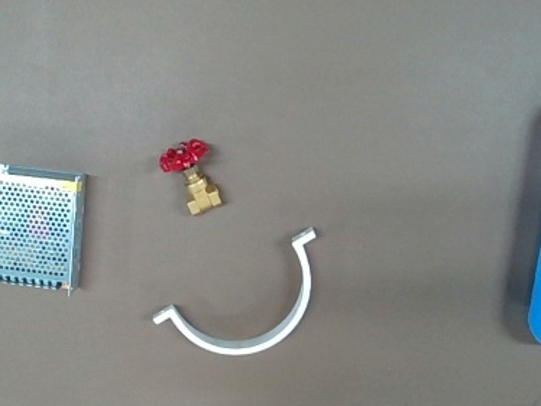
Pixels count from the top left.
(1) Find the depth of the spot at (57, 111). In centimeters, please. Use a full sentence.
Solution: The spot at (57, 111) has a depth from the camera of 58.9 centimeters.
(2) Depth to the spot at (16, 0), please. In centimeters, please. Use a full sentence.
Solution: The depth of the spot at (16, 0) is 57.4 centimeters.
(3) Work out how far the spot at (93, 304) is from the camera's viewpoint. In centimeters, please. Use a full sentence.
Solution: The spot at (93, 304) appears at a camera distance of 61.5 centimeters.
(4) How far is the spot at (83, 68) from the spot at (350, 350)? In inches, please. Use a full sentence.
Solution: The spot at (350, 350) lies at a distance from the spot at (83, 68) of about 16.7 inches.
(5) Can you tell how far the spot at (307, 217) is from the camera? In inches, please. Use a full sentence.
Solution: From the lens, the spot at (307, 217) is about 24.3 inches away.
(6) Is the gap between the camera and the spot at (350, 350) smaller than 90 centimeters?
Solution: Yes.
